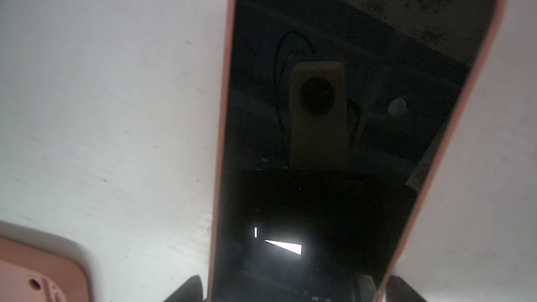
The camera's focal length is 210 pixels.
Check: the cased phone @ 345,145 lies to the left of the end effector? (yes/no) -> no
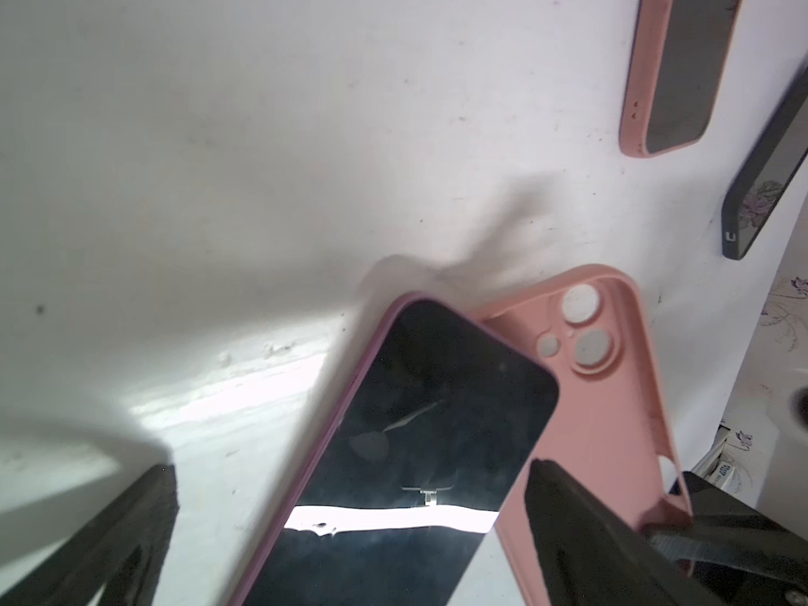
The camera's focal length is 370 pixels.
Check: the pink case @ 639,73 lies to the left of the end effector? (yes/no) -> no
